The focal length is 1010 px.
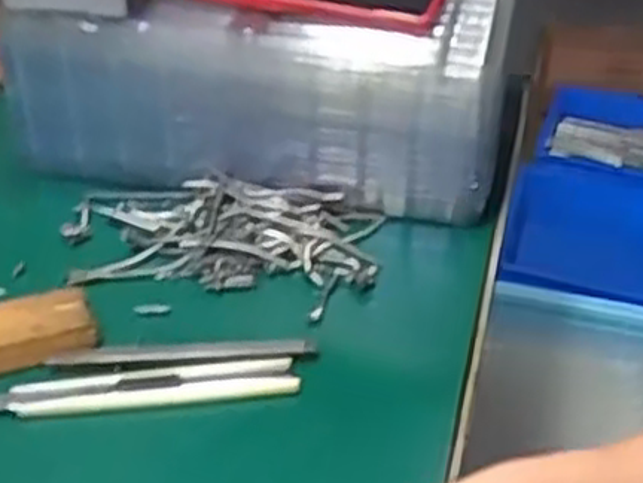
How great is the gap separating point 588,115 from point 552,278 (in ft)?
1.701

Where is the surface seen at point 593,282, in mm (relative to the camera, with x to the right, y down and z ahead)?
(397, 60, 1453)

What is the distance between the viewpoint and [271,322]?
51.8 centimetres

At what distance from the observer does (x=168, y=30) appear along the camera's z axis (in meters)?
0.538

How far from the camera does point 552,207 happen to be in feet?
4.903

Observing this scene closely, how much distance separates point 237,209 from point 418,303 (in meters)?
0.113

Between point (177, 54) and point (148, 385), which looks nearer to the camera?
point (148, 385)

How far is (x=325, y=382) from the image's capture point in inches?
18.91

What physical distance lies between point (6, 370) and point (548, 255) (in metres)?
1.097

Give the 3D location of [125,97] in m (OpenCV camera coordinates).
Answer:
(-0.107, -0.079, 0.565)

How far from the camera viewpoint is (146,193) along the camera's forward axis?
1.959 feet

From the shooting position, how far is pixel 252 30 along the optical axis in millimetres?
536

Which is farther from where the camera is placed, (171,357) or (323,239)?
(323,239)

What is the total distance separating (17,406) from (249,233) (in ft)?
0.506

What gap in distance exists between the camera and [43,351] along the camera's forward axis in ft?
1.560

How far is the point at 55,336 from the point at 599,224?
3.786ft

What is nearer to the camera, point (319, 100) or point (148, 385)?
point (148, 385)

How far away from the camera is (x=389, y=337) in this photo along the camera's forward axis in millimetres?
530

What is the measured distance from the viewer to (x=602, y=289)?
56.84 inches

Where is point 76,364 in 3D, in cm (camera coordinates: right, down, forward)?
(-11.2, 5.6, 47.5)

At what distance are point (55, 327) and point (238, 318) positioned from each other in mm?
90
